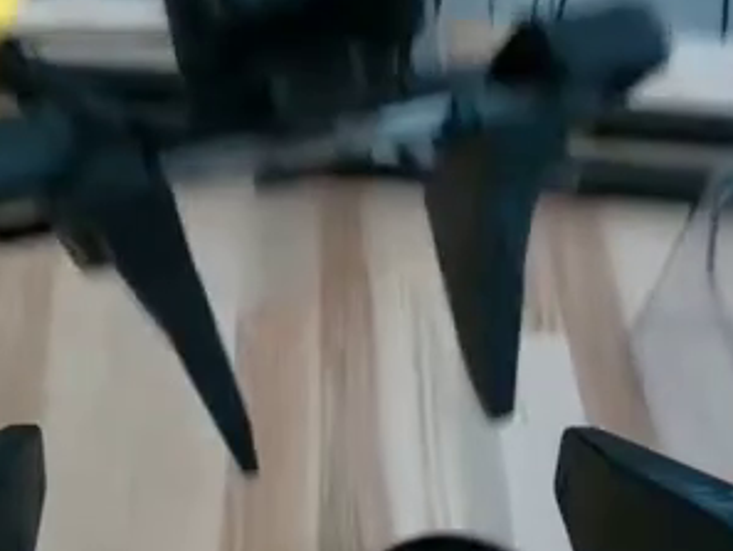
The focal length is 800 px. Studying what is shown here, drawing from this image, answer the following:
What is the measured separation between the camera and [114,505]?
33.8 centimetres

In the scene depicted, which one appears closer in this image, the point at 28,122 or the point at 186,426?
the point at 28,122

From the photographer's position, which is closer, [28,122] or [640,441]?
[28,122]

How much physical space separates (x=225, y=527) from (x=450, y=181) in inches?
7.64

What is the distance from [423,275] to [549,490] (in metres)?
0.135

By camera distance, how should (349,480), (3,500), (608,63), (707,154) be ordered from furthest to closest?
(707,154), (349,480), (608,63), (3,500)

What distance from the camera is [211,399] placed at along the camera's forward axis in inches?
7.45

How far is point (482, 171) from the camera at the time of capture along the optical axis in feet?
0.690

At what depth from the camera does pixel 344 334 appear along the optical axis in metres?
0.422

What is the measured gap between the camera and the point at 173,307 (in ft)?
0.618

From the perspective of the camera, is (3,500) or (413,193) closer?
(3,500)

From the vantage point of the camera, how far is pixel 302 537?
345 mm

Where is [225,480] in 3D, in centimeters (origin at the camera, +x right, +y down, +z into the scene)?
(-6.5, 9.4, 35.6)

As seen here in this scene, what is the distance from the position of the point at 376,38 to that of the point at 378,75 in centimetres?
1.1

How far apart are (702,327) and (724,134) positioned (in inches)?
6.11

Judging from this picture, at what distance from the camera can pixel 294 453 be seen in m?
0.372

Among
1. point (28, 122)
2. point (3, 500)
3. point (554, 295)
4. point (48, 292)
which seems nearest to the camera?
point (3, 500)

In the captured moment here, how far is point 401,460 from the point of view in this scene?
0.380 metres

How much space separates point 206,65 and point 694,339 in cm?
34.9

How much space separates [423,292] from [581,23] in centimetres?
25.0

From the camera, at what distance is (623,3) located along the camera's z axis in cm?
21.7

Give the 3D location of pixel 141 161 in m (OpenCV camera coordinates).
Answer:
(-0.054, -0.027, 0.189)

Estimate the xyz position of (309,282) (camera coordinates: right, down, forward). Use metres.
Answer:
(-0.033, 0.005, 0.442)
